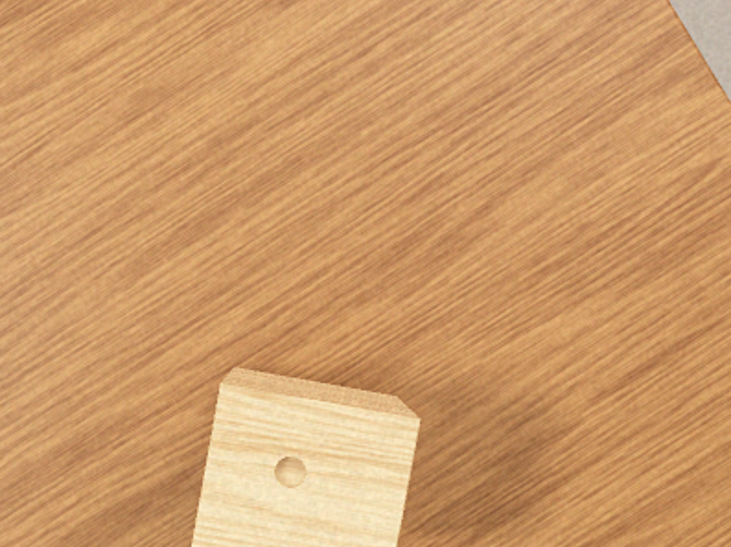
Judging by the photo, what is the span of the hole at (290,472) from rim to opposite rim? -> 1.0 cm
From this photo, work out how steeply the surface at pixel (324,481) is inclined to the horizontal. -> 0 deg
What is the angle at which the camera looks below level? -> 86 deg
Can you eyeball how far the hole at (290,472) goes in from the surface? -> 0.4 cm
